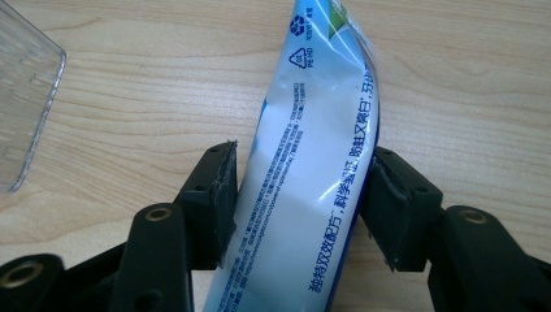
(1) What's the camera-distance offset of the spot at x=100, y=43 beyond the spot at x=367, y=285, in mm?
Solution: 42
